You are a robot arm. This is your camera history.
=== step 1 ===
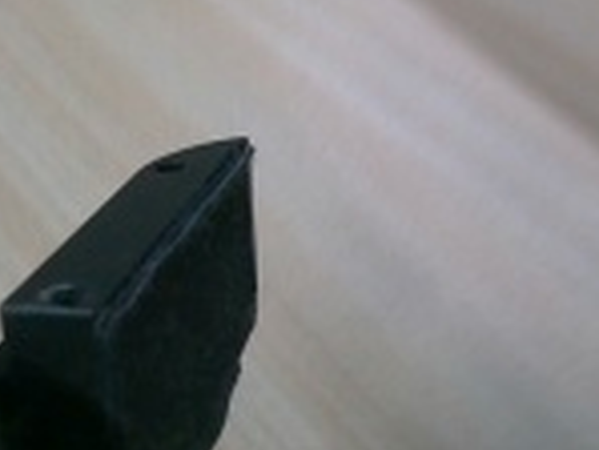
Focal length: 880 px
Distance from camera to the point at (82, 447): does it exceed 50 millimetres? Yes
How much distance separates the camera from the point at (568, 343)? 141 millimetres
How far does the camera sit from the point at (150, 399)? 76 millimetres
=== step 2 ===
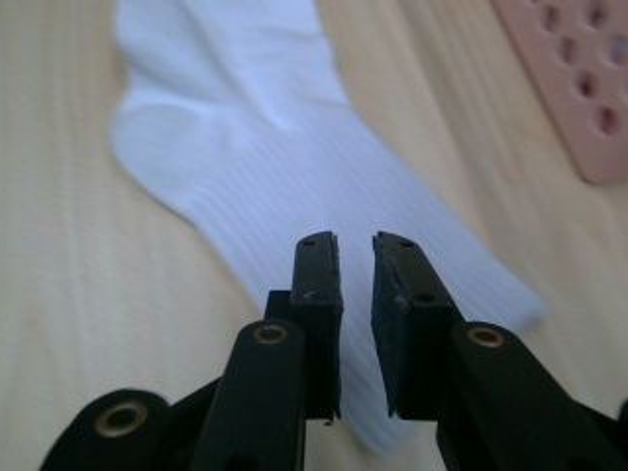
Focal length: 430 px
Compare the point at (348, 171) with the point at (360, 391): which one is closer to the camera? The point at (360, 391)
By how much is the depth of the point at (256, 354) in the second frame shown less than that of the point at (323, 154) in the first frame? 102 millimetres
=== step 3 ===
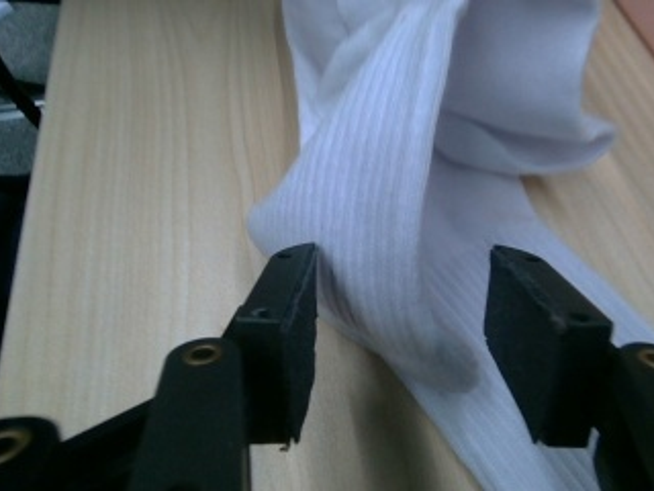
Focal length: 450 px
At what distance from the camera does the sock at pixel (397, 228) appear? 88 millimetres
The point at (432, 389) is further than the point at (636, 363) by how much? 69 millimetres
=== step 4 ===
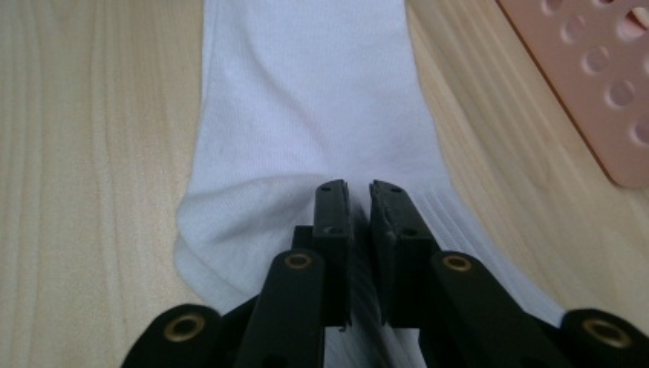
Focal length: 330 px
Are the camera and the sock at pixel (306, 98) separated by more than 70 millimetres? Yes
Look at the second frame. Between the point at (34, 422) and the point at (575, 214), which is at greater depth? The point at (575, 214)
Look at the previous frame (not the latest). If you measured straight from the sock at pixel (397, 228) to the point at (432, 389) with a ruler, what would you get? 64 millimetres
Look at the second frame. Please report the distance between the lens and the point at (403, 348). 73 millimetres
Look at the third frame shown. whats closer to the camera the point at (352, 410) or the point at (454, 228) The point at (352, 410)
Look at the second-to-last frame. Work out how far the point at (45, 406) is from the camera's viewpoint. 140 millimetres
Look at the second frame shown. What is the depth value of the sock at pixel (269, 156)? 154 millimetres
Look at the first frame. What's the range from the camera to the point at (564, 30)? 171 millimetres
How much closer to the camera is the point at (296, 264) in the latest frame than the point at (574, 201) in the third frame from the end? 88 millimetres
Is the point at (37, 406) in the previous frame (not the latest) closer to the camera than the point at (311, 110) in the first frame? Yes
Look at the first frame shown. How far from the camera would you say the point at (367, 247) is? 156 millimetres
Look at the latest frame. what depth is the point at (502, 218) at 118 millimetres
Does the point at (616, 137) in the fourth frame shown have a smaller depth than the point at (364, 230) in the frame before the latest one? No
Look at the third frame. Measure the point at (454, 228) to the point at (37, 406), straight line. 144 millimetres
